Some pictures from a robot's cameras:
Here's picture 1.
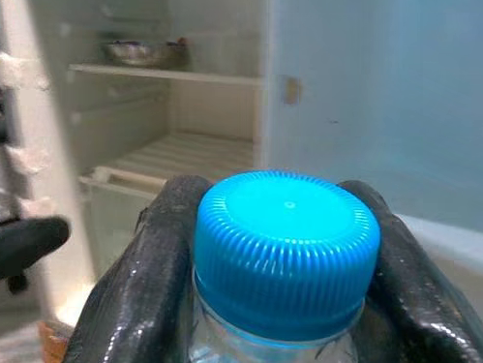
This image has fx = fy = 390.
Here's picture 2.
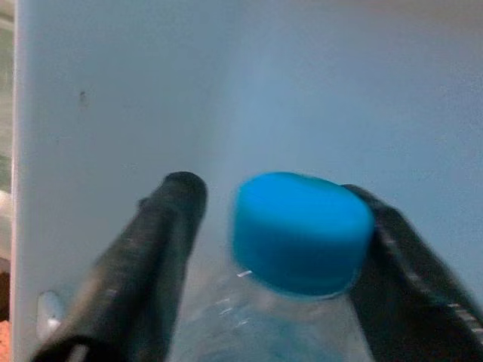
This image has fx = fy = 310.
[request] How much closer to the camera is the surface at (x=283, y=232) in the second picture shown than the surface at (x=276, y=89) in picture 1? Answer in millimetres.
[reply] 153 mm
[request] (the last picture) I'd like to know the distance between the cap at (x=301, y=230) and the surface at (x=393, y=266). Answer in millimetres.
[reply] 20 mm
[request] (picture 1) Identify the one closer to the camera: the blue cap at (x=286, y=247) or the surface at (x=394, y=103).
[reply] the blue cap at (x=286, y=247)
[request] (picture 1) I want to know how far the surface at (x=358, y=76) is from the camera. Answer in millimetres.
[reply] 250 mm
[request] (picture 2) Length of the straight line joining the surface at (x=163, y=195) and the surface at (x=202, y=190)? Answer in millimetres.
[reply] 15 mm
